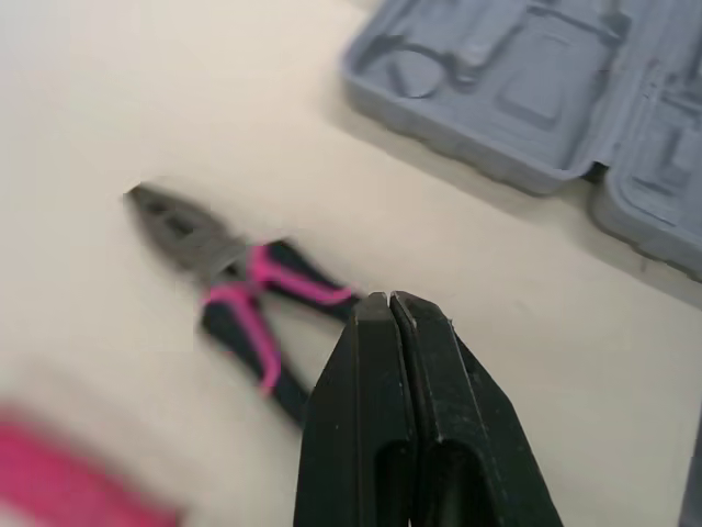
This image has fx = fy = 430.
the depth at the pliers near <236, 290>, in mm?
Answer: 164
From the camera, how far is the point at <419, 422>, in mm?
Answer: 60
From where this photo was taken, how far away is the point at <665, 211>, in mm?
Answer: 186
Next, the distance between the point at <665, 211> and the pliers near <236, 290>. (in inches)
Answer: 7.2
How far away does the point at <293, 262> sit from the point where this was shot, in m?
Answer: 0.170
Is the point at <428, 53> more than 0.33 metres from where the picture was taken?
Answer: no
